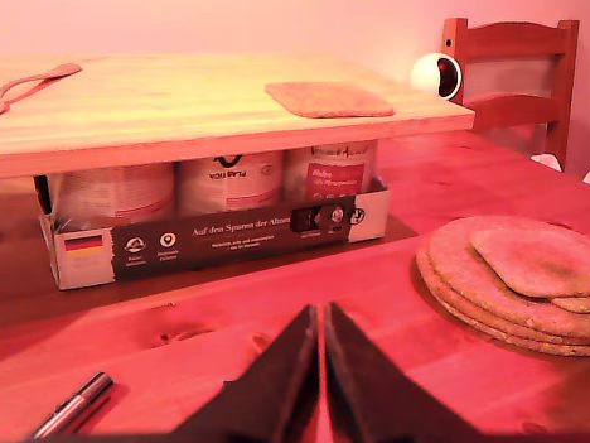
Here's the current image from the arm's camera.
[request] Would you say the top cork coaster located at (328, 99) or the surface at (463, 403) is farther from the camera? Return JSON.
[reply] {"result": "top cork coaster located at (328, 99)"}
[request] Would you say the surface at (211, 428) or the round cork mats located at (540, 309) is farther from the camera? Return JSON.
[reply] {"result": "round cork mats located at (540, 309)"}
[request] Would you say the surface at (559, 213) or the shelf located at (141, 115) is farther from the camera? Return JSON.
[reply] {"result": "surface at (559, 213)"}
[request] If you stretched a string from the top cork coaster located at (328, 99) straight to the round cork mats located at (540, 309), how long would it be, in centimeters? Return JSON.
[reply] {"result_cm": 25.6}
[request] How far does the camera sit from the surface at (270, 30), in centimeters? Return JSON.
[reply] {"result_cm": 83.6}
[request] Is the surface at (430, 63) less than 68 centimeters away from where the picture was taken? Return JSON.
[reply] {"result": false}
